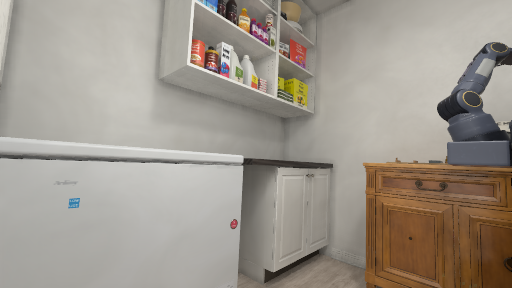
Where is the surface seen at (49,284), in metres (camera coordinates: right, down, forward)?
(-0.605, 0.412, 0.650)

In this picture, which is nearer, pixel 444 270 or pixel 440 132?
pixel 444 270

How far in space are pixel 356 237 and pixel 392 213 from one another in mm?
676

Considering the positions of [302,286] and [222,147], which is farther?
[222,147]

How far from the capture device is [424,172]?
1.200 meters

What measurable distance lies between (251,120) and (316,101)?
695 mm

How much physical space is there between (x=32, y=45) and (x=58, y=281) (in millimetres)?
1050

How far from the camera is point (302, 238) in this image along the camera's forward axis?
5.529 ft

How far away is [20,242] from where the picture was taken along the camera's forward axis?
2.002 feet

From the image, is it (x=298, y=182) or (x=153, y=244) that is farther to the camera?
(x=298, y=182)

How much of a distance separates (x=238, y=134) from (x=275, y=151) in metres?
0.546

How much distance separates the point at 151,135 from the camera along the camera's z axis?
1.420 metres

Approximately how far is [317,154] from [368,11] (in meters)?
1.346

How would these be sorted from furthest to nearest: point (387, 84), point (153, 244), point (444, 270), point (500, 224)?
point (387, 84) > point (444, 270) > point (500, 224) > point (153, 244)

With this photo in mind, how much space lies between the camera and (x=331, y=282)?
5.092 ft

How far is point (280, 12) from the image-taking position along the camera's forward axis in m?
1.842

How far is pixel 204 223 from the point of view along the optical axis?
103.7 centimetres

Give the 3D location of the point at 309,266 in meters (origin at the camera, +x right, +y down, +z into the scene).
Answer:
(0.430, 0.984, 1.782)

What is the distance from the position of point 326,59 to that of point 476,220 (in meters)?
1.692

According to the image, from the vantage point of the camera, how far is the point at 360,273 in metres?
1.704

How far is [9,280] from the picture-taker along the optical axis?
0.594m

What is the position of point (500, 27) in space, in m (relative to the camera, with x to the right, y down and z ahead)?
(1.531, -0.729, 1.389)

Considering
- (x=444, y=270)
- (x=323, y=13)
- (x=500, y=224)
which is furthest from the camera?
(x=323, y=13)
